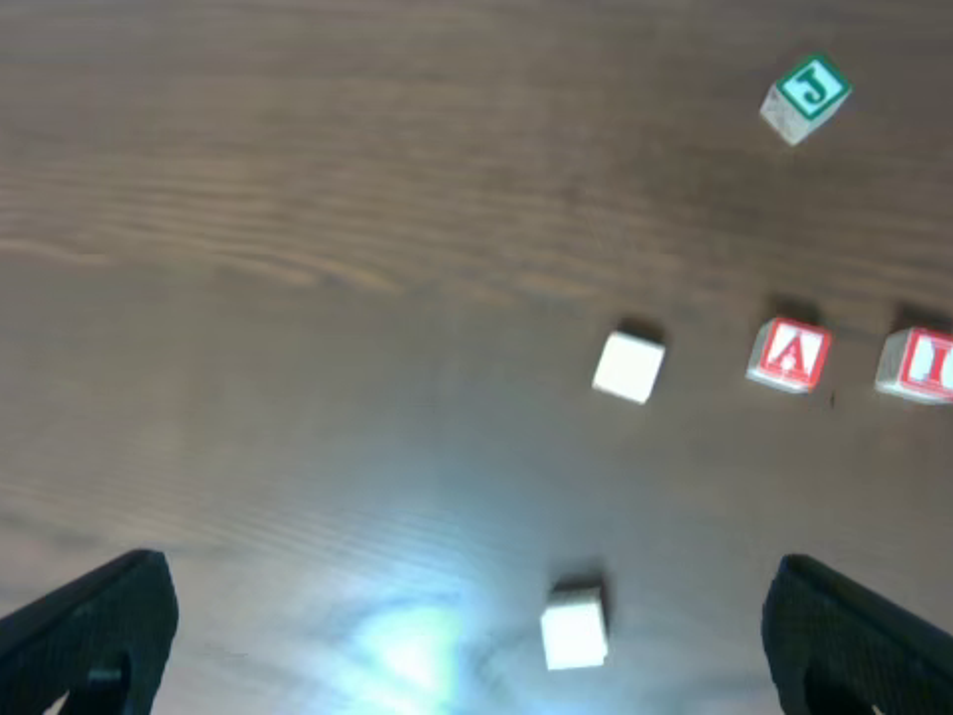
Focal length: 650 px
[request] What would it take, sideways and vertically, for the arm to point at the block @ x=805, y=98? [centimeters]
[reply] right by 18.6 / up by 4.6
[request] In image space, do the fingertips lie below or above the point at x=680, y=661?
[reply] above
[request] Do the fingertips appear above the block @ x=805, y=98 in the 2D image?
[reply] no
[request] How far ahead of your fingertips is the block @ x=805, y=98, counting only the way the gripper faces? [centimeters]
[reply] 30.4
